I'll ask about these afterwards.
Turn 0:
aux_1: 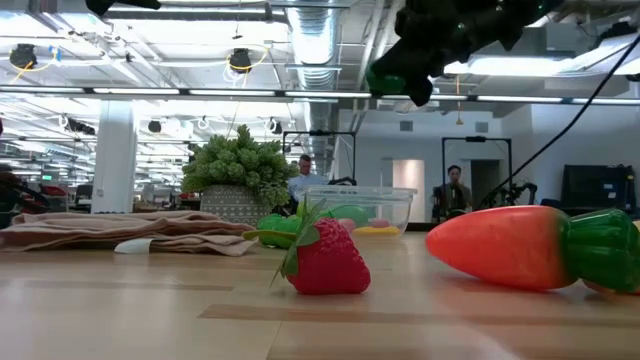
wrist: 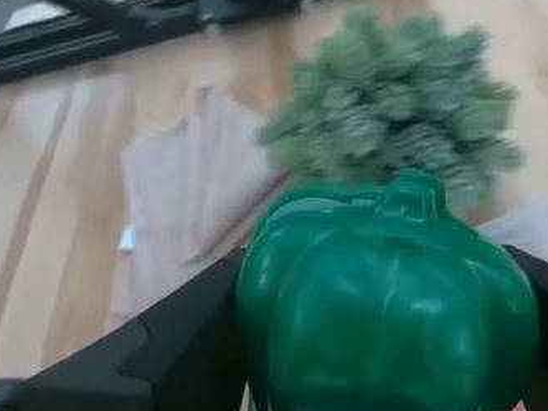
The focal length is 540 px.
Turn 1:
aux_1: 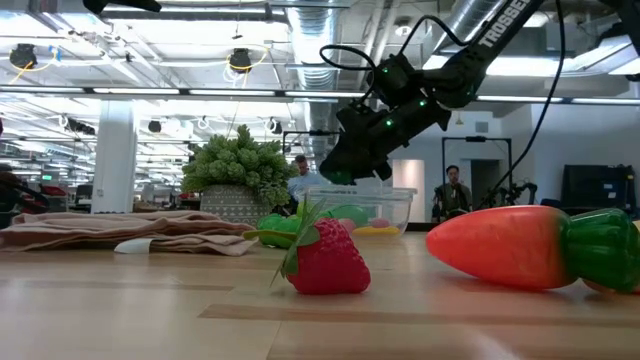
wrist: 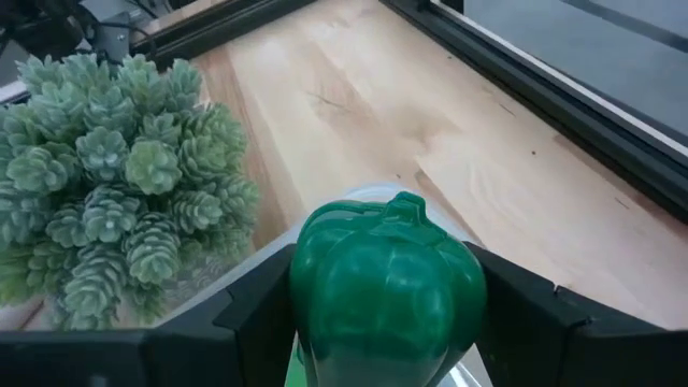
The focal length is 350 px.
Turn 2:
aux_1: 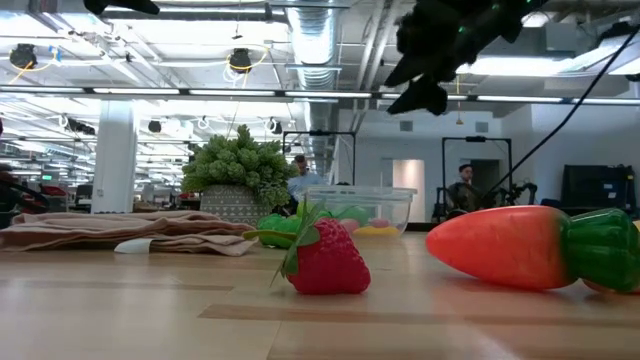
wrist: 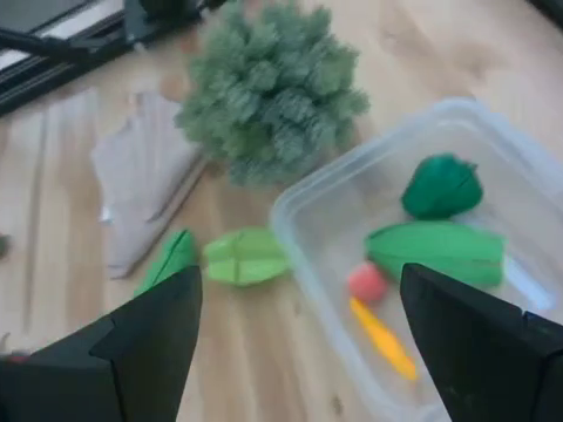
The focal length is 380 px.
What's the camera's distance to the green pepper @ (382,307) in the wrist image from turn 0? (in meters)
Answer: 0.069 m.
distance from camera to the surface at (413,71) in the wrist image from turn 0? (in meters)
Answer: 0.272 m.
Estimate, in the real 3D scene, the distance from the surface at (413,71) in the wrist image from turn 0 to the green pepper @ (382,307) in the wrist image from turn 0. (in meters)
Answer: 0.228 m.
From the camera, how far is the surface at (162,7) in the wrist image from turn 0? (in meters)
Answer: 0.618 m.
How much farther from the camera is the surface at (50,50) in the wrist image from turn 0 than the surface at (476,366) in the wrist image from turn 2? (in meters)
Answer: 0.563 m.
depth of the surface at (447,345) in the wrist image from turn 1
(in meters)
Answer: 0.072 m.
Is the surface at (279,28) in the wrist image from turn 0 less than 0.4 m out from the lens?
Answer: Nope.
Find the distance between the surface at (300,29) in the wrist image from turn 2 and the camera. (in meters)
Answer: 0.266 m.
